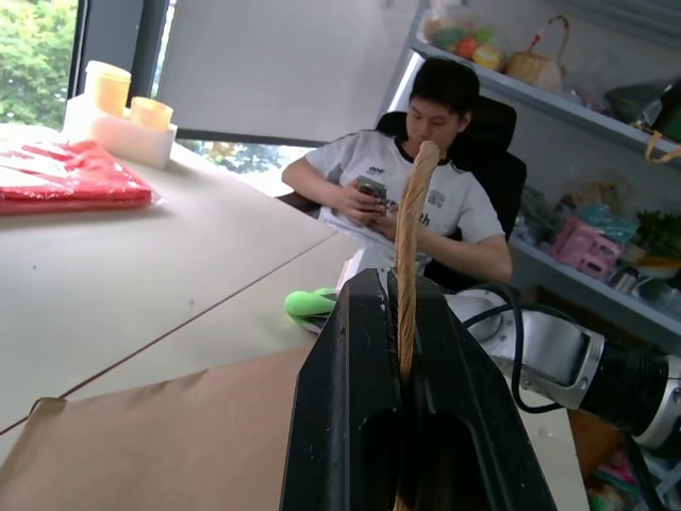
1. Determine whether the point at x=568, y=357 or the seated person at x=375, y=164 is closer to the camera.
point at x=568, y=357
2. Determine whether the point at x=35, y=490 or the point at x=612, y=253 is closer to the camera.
point at x=35, y=490
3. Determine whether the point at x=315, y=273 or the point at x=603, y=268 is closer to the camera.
point at x=315, y=273
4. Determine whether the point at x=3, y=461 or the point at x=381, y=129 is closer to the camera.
point at x=3, y=461
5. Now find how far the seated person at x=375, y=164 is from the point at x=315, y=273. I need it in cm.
65.7
